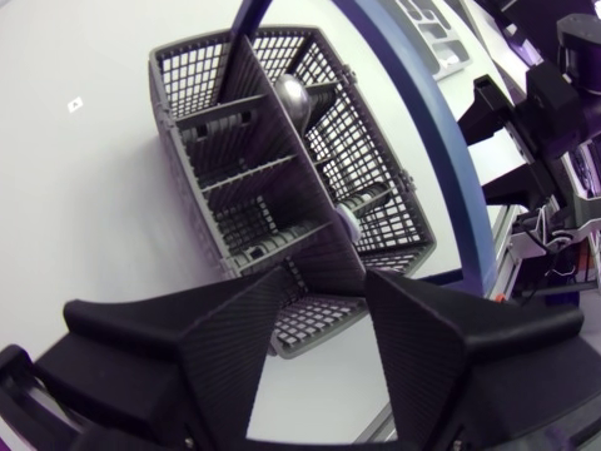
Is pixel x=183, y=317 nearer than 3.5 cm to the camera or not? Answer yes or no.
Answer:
no
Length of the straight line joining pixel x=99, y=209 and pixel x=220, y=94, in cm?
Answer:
16.0 cm
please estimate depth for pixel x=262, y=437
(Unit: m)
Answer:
0.239 m
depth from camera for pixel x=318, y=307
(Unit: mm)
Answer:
221 mm
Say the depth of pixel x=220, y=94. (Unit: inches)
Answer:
9.2 in
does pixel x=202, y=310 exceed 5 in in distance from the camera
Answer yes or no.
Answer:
no
